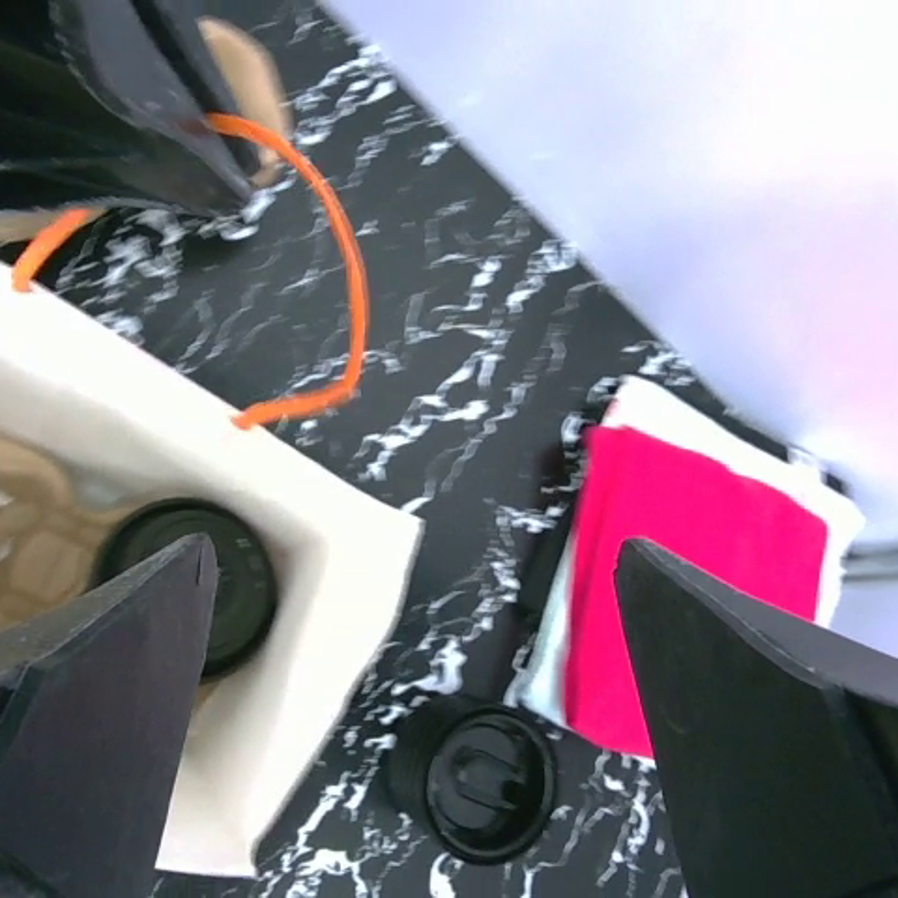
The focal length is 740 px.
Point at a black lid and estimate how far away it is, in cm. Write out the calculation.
Pixel: (472, 771)
Opposite edges: (412, 717), (541, 832)
Span in pixels = √((541 − 412)² + (832 − 717)²) = 173 px
Real span ≈ 10.1 cm
Distance = focal length × real span ÷ span in pixels = 740 × 10.1 ÷ 173 = 43.2 cm
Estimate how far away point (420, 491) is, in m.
0.534
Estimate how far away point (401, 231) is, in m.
0.574
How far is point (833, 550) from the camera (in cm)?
61.7
